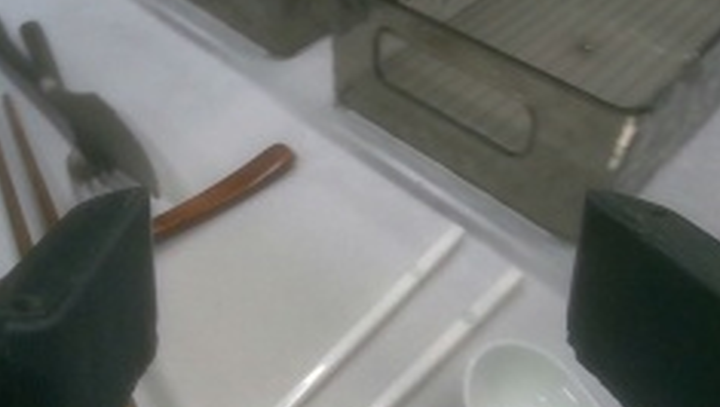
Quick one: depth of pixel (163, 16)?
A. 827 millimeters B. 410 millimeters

B. 410 millimeters

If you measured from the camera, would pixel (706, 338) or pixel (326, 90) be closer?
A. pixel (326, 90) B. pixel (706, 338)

B. pixel (706, 338)

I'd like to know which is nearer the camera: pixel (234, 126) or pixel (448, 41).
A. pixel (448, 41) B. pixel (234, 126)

A. pixel (448, 41)

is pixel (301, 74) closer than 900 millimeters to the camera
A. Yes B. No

A. Yes

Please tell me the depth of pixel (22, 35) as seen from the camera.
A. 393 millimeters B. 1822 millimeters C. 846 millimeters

A. 393 millimeters

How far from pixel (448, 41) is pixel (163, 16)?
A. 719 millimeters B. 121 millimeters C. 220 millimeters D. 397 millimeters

C. 220 millimeters

